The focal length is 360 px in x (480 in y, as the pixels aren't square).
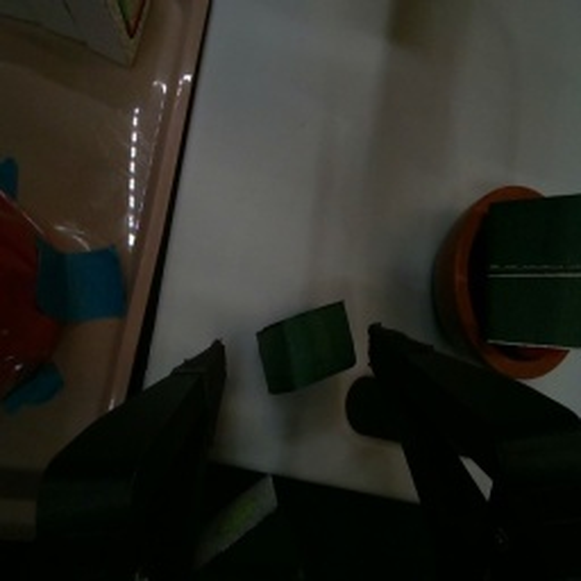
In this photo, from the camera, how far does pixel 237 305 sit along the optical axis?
0.186 meters

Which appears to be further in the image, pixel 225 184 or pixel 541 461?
pixel 225 184

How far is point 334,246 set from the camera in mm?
195

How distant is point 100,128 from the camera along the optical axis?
179 millimetres

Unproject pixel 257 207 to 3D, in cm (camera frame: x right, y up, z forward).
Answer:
(-1.8, 3.4, 19.0)

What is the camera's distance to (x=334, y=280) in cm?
19.4

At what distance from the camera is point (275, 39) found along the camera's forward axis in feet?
0.641

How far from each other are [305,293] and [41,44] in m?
0.162

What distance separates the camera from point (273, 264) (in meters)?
0.190

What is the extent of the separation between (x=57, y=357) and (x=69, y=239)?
0.144 feet

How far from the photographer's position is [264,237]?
19.0 centimetres

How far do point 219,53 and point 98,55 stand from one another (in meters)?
0.060

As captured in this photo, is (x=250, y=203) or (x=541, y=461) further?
(x=250, y=203)

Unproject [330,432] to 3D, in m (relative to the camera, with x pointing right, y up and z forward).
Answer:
(0.021, -0.056, 0.191)

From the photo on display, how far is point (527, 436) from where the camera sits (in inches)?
2.85

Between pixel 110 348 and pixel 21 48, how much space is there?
4.70 inches
